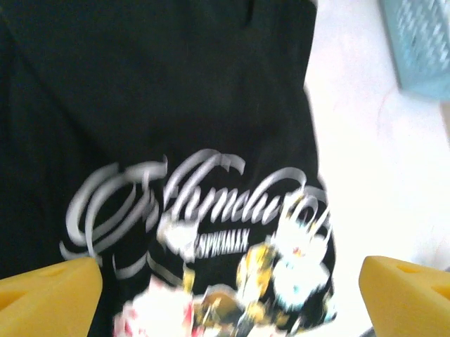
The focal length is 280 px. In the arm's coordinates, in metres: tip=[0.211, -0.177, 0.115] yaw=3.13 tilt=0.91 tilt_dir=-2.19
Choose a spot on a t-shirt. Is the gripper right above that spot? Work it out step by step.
T-shirt: at (158, 151)
Where the gripper would land: (136, 257)
Offset right in the image ~ 0.008 m
Offset up in the image ~ 0.070 m
Image right, in the arm's axes = (cos(yaw), sin(yaw)) = (cos(3.13), sin(3.13)) = (-1.000, 0.012)
Image up, in the arm's axes = (-sin(yaw), cos(yaw)) = (-0.012, -1.000)
Move = offset right * image right + offset up * image up = 0.008 * (-1.000, 0.012) + 0.070 * (-0.012, -1.000) = (-0.009, -0.070) m
Goal = tip + move = (0.211, -0.177) + (-0.009, -0.070) = (0.202, -0.247) m
Length of the move = sqrt((-0.009)**2 + (-0.070)**2) = 0.071 m
Lined up (within 0.02 m)? 0.071 >= 0.02, so no
